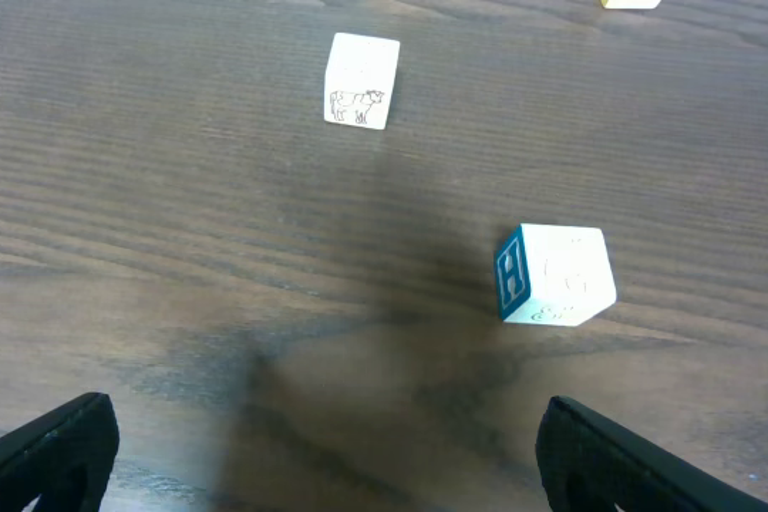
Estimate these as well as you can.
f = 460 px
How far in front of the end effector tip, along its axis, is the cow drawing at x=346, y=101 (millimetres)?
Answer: 153 mm
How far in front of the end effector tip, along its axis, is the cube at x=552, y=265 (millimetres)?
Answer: 77 mm
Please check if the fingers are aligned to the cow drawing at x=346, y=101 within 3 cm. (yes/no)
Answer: no
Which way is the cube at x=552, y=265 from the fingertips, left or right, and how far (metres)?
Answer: right by 0.083 m
